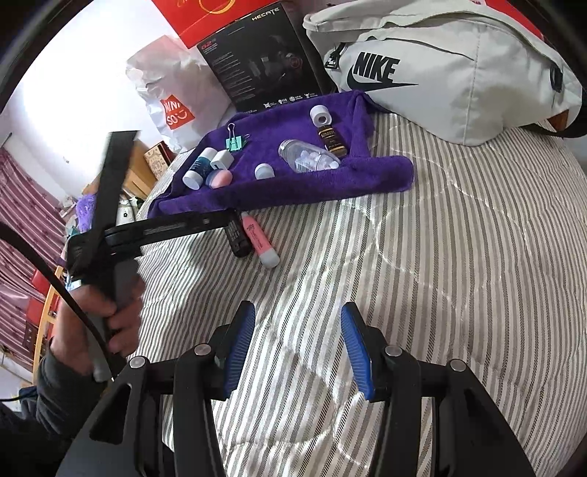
Query: depth from camera for the spot at pixel column 395, row 354
Result: 7.2 centimeters
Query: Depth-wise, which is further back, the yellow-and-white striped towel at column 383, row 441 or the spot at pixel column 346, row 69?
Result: I can't answer that: there isn't a yellow-and-white striped towel in the photo.
Query: please estimate depth for the spot at pixel column 389, row 145
Result: 24.5 centimeters
Query: Point to the towel, then give the depth in cm.
Result: column 330, row 184, 20.5 centimeters
